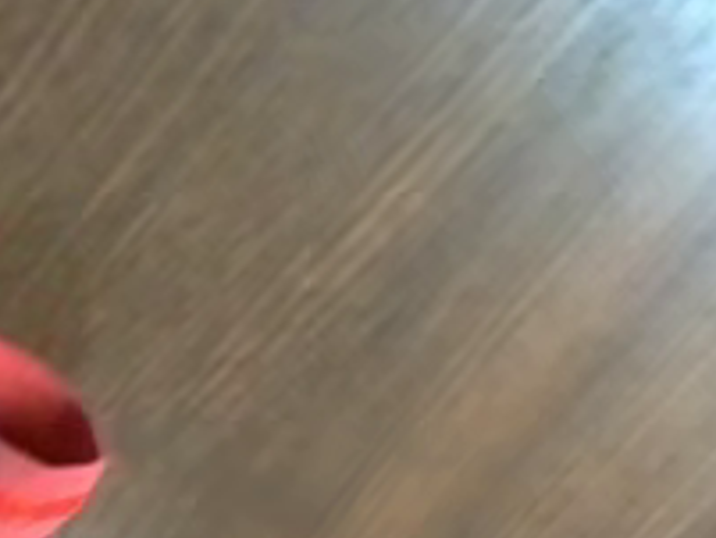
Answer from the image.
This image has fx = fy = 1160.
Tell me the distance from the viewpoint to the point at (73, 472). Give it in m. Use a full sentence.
The point at (73, 472) lies at roughly 0.176 meters from the camera.
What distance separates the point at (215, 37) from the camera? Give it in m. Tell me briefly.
The point at (215, 37) is at a depth of 0.173 meters.
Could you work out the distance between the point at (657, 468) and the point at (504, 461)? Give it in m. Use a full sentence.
As the crow flies, the point at (657, 468) to the point at (504, 461) is 0.034 meters.
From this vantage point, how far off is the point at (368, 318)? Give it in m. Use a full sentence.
In this image, the depth of the point at (368, 318) is roughly 0.201 meters.
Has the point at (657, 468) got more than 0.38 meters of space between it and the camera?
no
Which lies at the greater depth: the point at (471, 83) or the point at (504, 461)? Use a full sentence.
Of the point at (471, 83) and the point at (504, 461), the more distant from the viewpoint is the point at (504, 461).
